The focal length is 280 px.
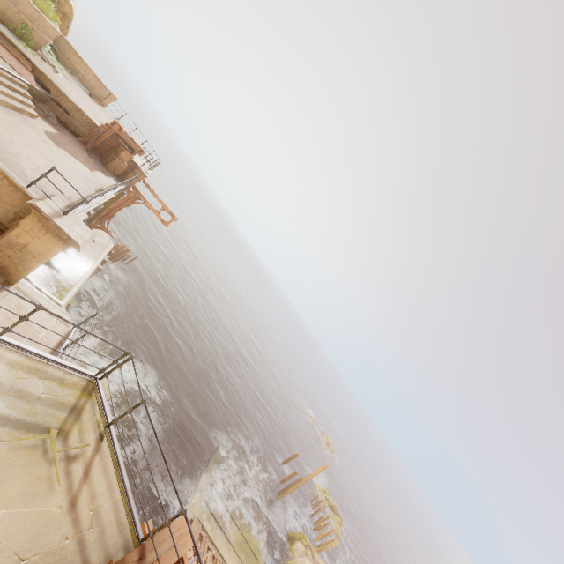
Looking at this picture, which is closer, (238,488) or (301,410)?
(238,488)

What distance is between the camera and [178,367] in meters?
26.8

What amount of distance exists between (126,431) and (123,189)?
14448mm

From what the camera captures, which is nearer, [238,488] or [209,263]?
[238,488]

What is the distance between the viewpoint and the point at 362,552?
4091 cm

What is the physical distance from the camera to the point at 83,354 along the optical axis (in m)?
16.7

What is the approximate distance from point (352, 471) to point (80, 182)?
86.1 metres

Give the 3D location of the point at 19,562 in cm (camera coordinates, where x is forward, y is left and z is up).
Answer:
(364, 339, -363)

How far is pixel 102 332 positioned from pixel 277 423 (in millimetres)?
31309

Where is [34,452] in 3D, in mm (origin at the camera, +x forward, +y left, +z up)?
(4562, 3999, -2759)

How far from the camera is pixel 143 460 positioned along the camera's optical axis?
16359mm

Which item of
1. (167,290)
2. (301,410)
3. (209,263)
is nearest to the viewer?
(167,290)

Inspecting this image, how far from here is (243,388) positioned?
39156 mm

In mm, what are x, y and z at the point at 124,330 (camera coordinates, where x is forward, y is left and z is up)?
(22812, 12725, -3957)

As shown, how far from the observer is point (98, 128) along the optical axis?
14.5 m

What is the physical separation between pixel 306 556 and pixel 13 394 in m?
27.4

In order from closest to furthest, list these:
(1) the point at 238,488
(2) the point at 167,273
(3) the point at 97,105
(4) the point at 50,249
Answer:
1. (4) the point at 50,249
2. (3) the point at 97,105
3. (1) the point at 238,488
4. (2) the point at 167,273

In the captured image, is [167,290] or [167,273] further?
[167,273]

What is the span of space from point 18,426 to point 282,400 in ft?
176

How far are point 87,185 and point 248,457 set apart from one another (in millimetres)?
26186

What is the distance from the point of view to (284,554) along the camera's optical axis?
2219cm

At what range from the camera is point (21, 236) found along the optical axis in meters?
7.81

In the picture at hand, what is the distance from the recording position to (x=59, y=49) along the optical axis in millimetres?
15766
